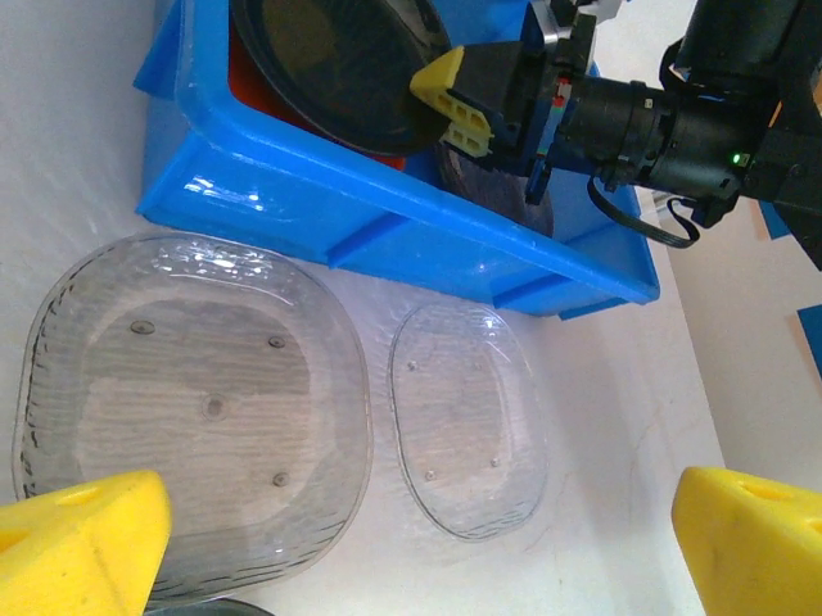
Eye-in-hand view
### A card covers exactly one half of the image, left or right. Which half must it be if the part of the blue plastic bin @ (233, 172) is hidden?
left

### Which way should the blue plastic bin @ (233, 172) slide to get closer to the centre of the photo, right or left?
right

